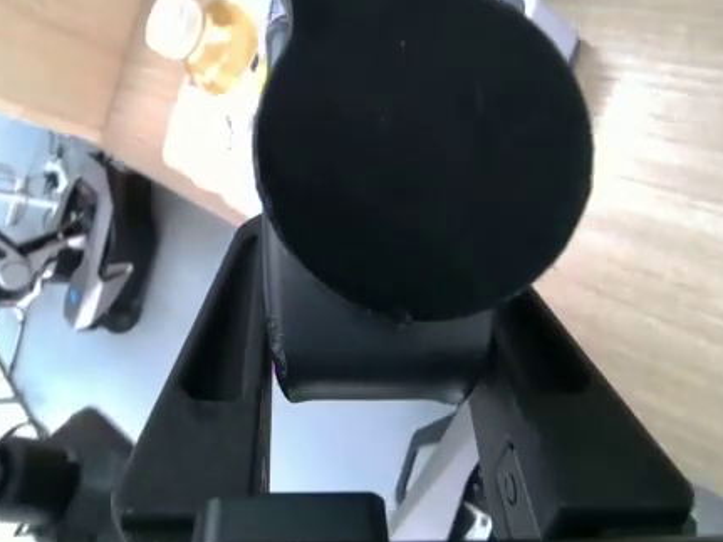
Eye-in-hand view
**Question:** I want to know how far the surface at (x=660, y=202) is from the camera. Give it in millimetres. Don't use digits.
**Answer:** three hundred twenty-three millimetres

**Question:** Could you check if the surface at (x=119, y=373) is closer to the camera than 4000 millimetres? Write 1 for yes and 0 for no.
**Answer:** 1

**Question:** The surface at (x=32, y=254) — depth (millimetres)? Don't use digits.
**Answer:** one thousand seven hundred forty-one millimetres

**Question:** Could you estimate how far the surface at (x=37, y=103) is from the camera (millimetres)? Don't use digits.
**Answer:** seven hundred twenty-three millimetres

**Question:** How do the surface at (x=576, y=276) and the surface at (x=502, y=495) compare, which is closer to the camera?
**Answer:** the surface at (x=502, y=495)

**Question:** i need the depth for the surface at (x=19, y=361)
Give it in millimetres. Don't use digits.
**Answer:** two thousand five hundred thirty-two millimetres

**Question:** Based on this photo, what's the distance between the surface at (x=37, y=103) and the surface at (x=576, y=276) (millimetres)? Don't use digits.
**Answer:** seven hundred thirty-seven millimetres

